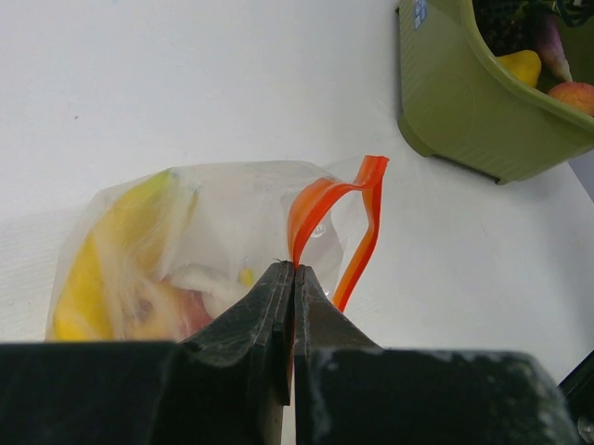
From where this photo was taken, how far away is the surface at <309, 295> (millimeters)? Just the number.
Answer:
110
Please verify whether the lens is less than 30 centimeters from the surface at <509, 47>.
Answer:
No.
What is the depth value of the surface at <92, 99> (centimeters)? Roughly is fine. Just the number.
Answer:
40
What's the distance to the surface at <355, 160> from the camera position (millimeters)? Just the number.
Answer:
488
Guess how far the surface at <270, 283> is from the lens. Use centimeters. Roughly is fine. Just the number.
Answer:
12
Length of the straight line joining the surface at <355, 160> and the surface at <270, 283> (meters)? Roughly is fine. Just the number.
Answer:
0.39
